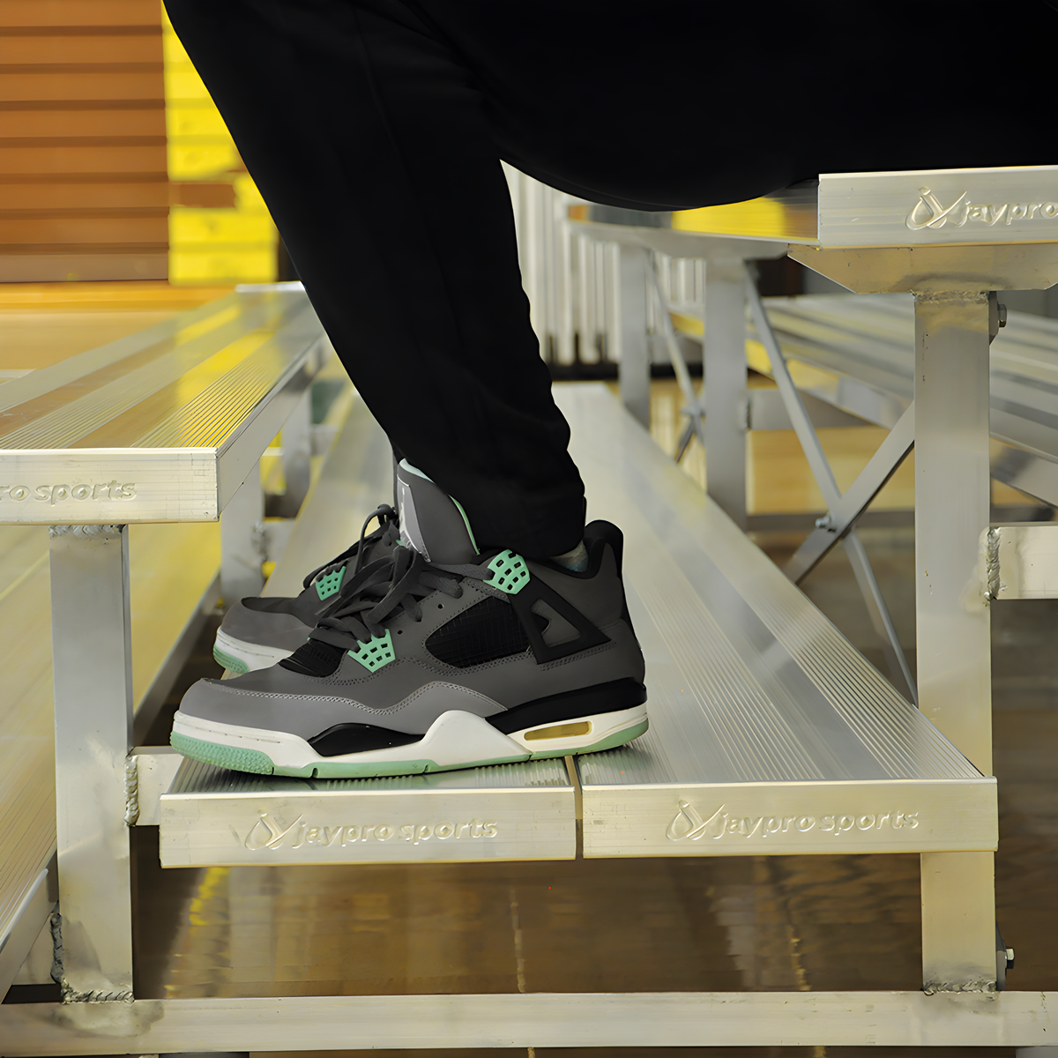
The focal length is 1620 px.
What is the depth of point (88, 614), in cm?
104.5
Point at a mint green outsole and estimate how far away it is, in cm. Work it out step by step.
Location: (372, 768)
Edges: (178, 751), (647, 726)
Size in the image = sqrt((647 - 178)^2 + (751 - 726)^2) = 470 px
Physical size: about 28.8 cm
Depth = focal length * physical size / size in the image = 1620 * 28.8 / 470 = 99.3 cm
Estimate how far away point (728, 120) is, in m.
0.962
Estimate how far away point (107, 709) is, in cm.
105.7
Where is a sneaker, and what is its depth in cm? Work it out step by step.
Location: (438, 665)
Edges: (175, 732), (629, 618)
Size in the image = sqrt((629 - 175)^2 + (732 - 618)^2) = 468 px
Physical size: about 29.3 cm
Depth = focal length * physical size / size in the image = 1620 * 29.3 / 468 = 101.4 cm
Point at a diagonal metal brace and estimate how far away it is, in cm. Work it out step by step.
Location: (835, 492)
Edges: (752, 282), (917, 702)
Size in the image = sqrt((917 - 752)^2 + (702 - 282)^2) = 451 px
Physical size: about 43.6 cm
Depth = focal length * physical size / size in the image = 1620 * 43.6 / 451 = 156.6 cm
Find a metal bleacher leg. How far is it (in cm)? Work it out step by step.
Location: (952, 610)
Edges: (947, 293), (963, 986)
Size in the image = sqrt((963 - 947)^2 + (986 - 293)^2) = 693 px
Physical size: about 47.3 cm
Depth = focal length * physical size / size in the image = 1620 * 47.3 / 693 = 110.6 cm
